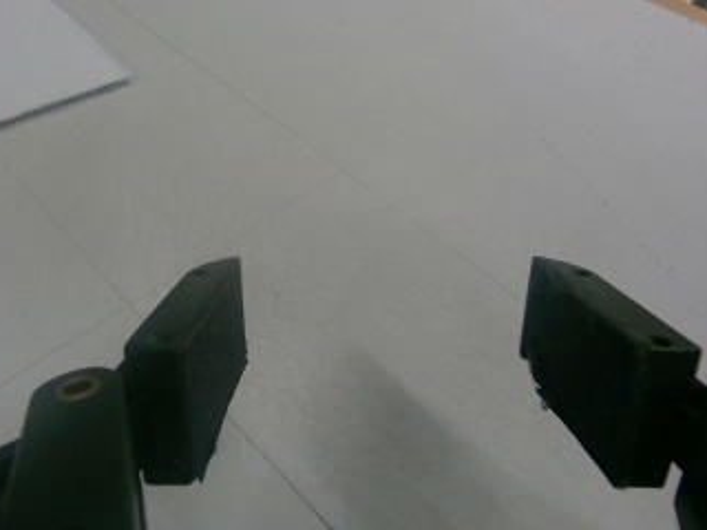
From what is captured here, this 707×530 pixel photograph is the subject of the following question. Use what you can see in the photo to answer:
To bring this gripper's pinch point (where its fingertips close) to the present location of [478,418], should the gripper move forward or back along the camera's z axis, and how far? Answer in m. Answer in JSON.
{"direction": "forward", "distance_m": 0.024}

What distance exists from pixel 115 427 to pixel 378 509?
0.080 metres

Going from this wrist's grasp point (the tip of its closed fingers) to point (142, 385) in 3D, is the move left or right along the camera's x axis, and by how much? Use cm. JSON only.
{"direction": "left", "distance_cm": 3.6}

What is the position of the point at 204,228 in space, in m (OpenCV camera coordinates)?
(-0.050, -0.012, 0.161)

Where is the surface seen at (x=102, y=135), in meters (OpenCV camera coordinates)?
(-0.096, -0.049, 0.180)

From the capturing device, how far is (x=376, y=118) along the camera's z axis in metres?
0.212

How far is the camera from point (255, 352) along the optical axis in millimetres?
138

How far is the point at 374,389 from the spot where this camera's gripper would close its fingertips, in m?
0.038

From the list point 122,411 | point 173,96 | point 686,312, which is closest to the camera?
point 122,411

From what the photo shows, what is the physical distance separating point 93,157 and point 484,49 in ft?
0.674

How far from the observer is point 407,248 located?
17.0cm

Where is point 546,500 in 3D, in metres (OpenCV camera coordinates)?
(0.050, 0.061, 0.126)

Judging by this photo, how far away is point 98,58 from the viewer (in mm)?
207

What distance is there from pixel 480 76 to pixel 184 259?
178 millimetres

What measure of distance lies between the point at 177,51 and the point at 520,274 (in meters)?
0.181

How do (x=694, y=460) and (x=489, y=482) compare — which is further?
(x=489, y=482)

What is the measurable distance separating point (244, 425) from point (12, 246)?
93 mm

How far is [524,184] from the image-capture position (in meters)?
0.200

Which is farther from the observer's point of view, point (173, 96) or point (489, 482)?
point (173, 96)

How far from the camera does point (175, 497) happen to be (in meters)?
0.112

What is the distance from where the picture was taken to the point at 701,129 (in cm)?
24.7

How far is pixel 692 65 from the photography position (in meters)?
0.288

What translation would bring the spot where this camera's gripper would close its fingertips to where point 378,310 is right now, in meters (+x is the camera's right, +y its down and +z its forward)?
(0.002, 0.008, 0.040)

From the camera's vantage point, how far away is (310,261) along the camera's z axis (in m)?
0.160

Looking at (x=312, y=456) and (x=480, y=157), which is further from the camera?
(x=480, y=157)

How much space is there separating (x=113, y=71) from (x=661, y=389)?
0.223 metres

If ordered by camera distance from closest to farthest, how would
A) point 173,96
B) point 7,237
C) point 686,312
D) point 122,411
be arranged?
1. point 122,411
2. point 7,237
3. point 686,312
4. point 173,96
